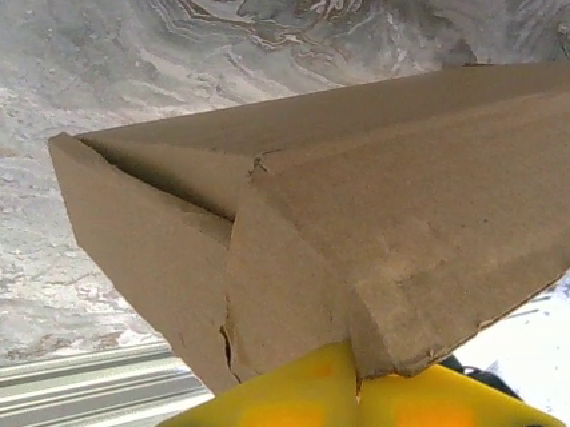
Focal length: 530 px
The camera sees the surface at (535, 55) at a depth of 39.4 centimeters.
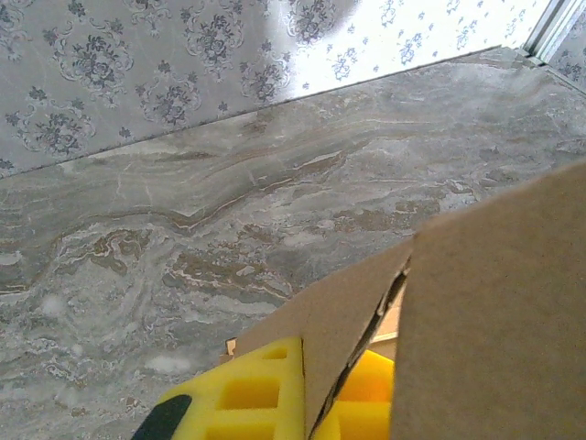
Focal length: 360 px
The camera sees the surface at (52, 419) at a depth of 24.5 centimeters.
